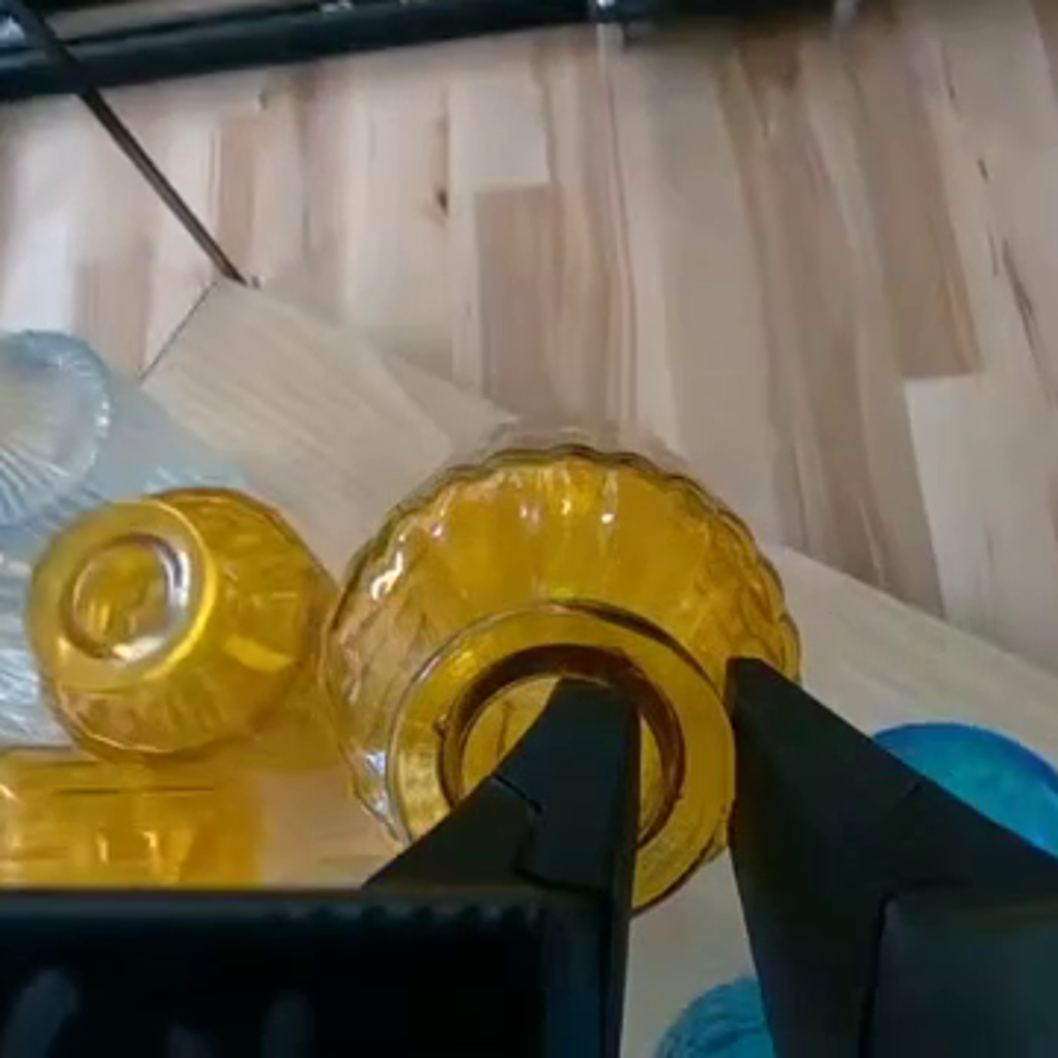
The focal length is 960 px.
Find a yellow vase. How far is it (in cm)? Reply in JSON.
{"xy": [180, 589], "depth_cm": 21.4}
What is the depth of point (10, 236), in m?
0.434
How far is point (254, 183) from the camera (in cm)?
43.0
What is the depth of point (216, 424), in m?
0.339
